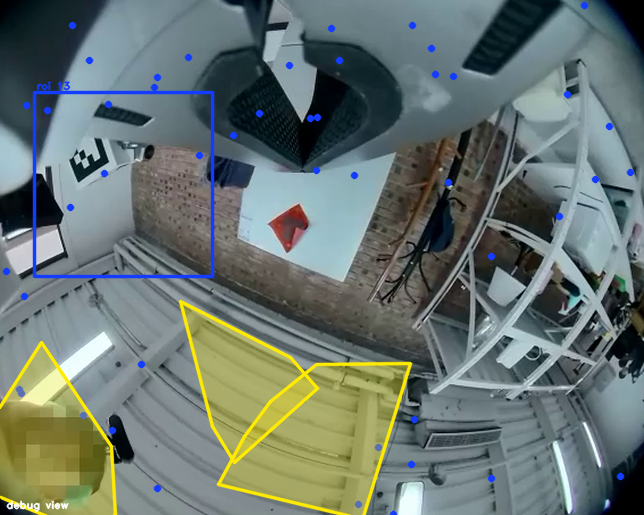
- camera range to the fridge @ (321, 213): 0.60 m
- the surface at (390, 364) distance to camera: 1.65 m
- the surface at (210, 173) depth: 0.15 m
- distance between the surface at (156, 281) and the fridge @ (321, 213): 1.96 m
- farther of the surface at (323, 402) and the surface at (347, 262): the surface at (323, 402)
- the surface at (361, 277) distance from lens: 1.35 m
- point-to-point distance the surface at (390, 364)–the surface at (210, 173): 2.13 m
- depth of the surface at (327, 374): 1.25 m
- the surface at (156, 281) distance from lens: 1.36 m
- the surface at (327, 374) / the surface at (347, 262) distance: 1.11 m
